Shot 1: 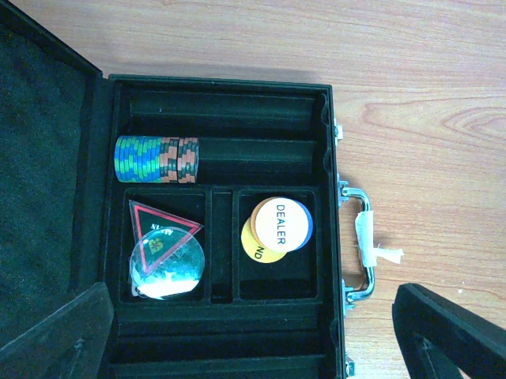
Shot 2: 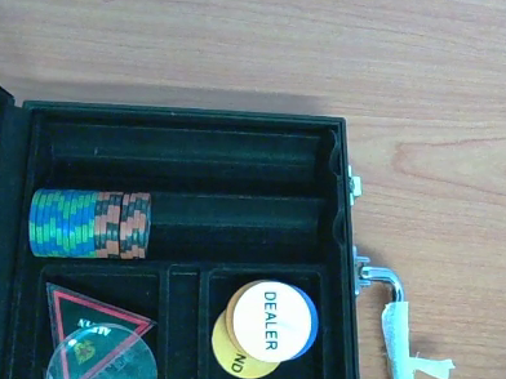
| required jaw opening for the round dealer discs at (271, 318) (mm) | 50 |
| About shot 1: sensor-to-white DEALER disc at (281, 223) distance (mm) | 271 |
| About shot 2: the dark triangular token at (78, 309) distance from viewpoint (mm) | 298 |
